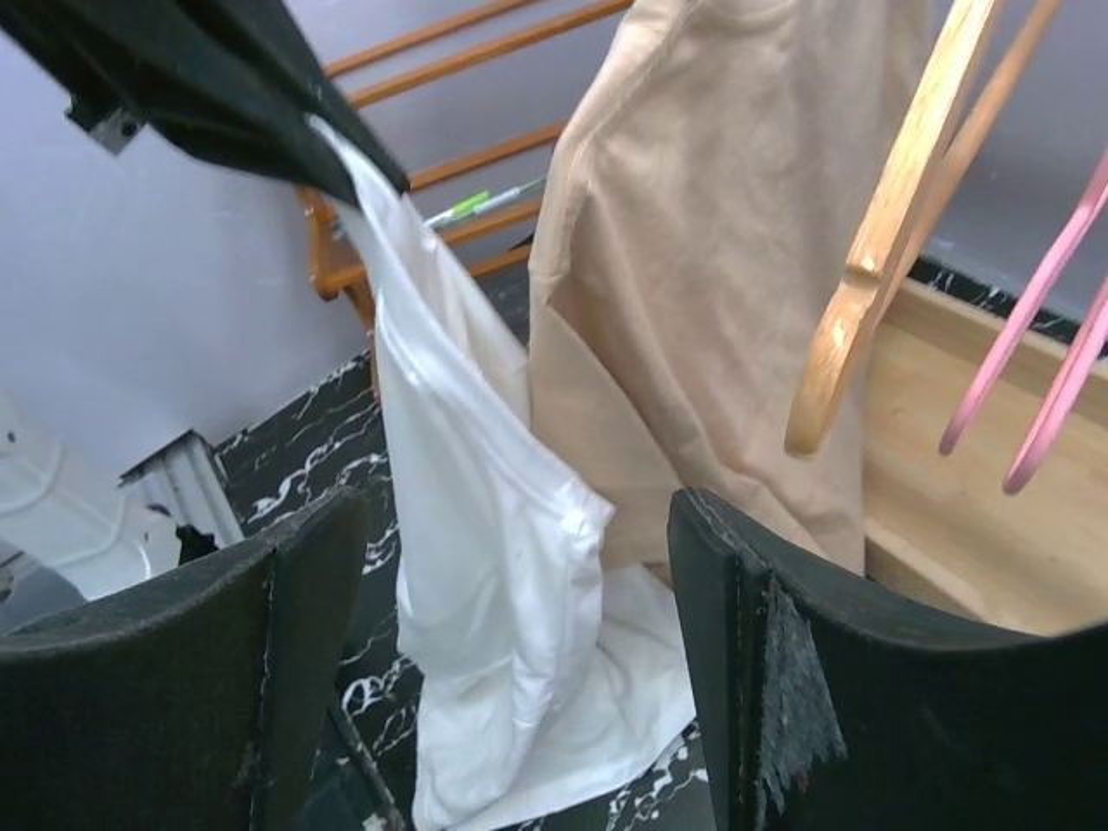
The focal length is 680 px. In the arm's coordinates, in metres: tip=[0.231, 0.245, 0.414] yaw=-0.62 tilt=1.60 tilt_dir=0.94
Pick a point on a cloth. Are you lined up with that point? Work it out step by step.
Cloth: pixel (721, 151)
Spot straight below the gripper: below the picture
Gap right in the picture: about 0.081 m
Gap up in the picture: about 0.229 m
Picture right, in the arm's axes = (cos(yaw), sin(yaw)) = (cos(-0.62), sin(-0.62)) = (0.814, -0.581)
Picture up, in the arm's axes = (-sin(yaw), cos(yaw)) = (0.581, 0.814)
Move = gap right * picture right + gap up * picture up = 0.081 * (0.814, -0.581) + 0.229 * (0.581, 0.814) = (0.199, 0.139) m
New position = tip + move = (0.231, 0.245) + (0.199, 0.139) = (0.430, 0.384) m
Distance to move = sqrt(0.199^2 + 0.139^2) = 0.243 m
Lined up (within 0.02 m)? 0.243 >= 0.02, so no
